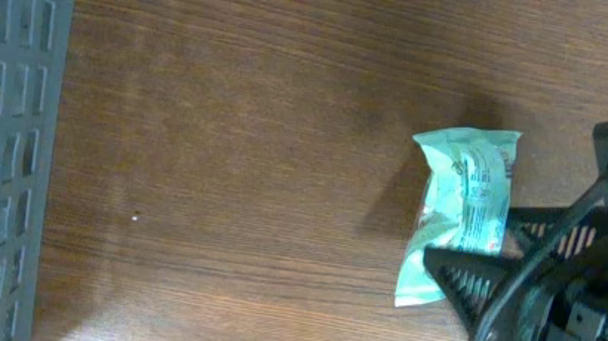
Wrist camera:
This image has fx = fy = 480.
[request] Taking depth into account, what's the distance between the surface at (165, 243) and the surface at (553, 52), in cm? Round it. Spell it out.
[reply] Thirty-one centimetres.
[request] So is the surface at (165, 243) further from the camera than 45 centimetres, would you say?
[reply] Nope.
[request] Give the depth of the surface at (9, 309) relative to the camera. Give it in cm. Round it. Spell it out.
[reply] Thirty-three centimetres.
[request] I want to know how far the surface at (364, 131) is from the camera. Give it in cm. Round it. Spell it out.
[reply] Thirty-four centimetres.
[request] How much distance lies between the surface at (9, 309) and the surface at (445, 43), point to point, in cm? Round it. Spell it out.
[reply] Thirty-four centimetres.
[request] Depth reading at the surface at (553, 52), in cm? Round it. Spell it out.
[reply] Thirty-two centimetres.
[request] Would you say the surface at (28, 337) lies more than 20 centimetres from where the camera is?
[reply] Yep.
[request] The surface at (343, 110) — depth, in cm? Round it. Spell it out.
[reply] Thirty-four centimetres.
